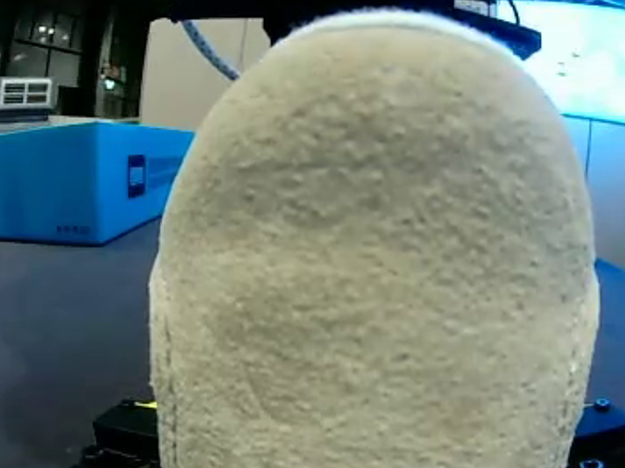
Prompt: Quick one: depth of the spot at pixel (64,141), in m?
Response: From the lens, the spot at pixel (64,141) is about 0.36m away.

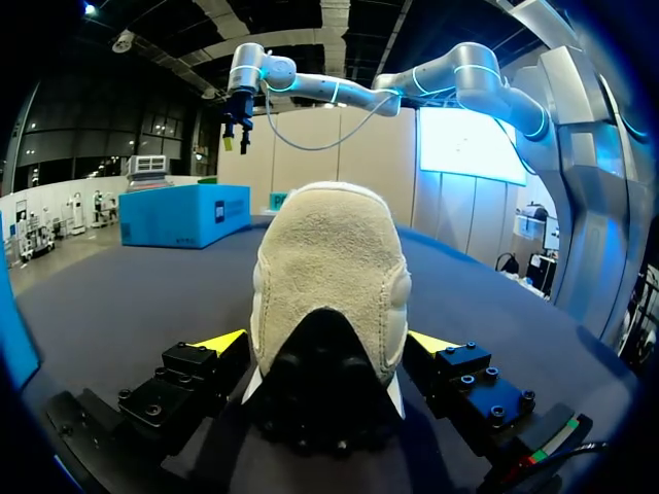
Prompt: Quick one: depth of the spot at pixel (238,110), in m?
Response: From the lens, the spot at pixel (238,110) is about 0.48m away.

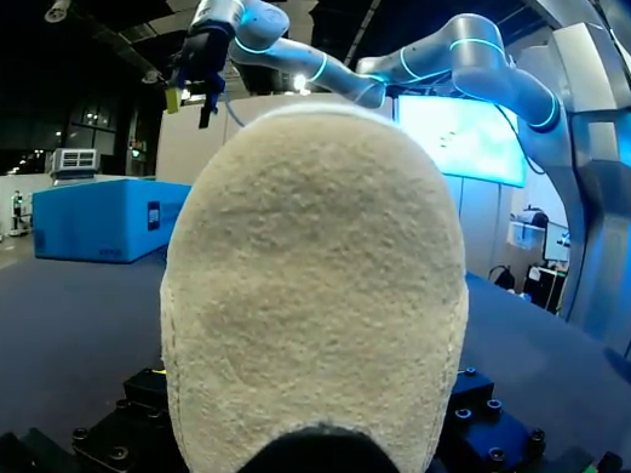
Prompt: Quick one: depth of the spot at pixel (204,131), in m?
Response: From the lens, the spot at pixel (204,131) is about 2.31m away.

